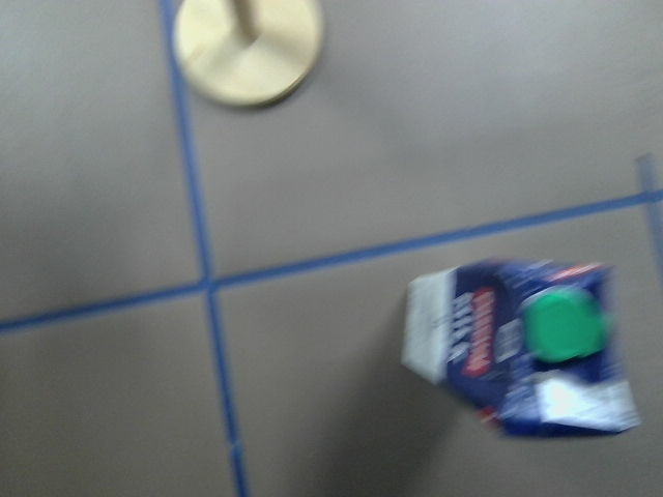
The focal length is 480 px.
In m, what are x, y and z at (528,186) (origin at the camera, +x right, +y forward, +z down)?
(0.176, 0.431, -0.058)

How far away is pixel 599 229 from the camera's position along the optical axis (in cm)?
43.1

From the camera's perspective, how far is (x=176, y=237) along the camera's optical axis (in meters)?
0.41

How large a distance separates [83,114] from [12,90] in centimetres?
6.5

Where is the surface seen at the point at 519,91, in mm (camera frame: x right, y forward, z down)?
(170, 438, -145)

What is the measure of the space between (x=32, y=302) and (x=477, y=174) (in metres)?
0.40

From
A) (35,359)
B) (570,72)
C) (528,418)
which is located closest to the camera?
(528,418)

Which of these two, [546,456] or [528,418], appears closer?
[528,418]

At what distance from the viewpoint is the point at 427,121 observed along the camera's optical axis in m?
0.43

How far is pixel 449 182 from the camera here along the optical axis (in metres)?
0.43

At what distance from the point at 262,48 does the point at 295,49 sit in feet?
0.10

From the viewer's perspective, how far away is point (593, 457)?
1.354 ft

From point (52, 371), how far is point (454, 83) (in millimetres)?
426

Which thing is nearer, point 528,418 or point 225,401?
point 528,418

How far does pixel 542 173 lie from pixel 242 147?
0.27 m

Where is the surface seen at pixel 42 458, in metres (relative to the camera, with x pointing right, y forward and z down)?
(-0.237, 0.392, 0.169)

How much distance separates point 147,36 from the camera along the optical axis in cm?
42.7

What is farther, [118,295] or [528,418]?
[118,295]

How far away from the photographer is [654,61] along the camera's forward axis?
0.45 meters

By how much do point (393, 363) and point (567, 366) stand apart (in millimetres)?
196

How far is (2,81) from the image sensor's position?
418mm

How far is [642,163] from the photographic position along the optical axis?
0.44m

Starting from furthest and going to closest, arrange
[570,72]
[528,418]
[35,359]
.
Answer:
[570,72], [35,359], [528,418]
